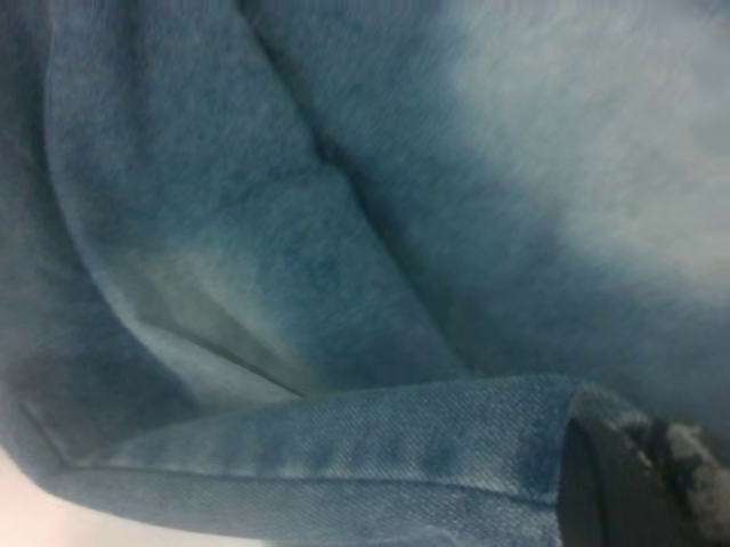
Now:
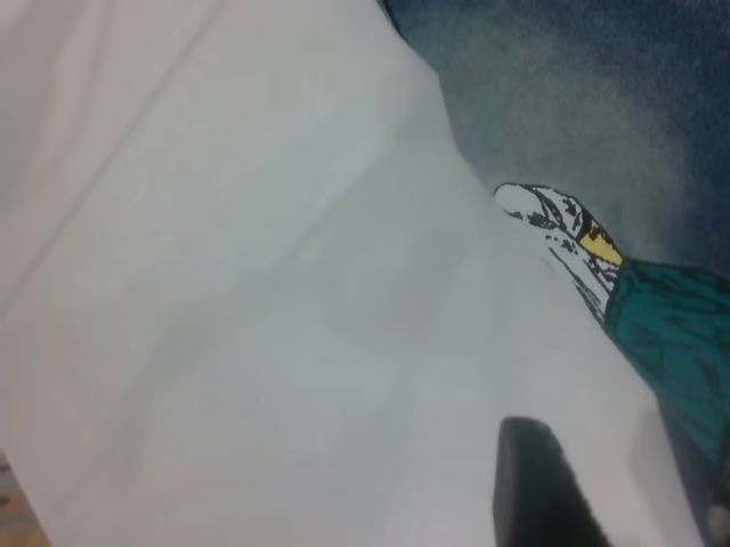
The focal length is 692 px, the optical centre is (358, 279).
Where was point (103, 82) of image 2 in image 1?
out of view
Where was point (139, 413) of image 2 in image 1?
out of view
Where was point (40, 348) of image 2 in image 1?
out of view
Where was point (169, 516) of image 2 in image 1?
out of view
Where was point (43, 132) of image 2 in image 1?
out of view
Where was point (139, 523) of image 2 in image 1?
out of view
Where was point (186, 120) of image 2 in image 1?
out of view
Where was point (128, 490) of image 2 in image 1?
out of view
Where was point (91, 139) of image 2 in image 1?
out of view
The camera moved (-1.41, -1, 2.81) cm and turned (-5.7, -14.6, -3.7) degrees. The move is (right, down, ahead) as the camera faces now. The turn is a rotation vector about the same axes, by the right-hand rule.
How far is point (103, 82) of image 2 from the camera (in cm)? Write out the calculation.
Match in image 1: out of view, so can't triangulate
Estimated depth ≈ 37.1 cm
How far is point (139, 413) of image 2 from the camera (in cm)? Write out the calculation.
Match in image 1: out of view, so can't triangulate
Estimated depth ≈ 32.7 cm
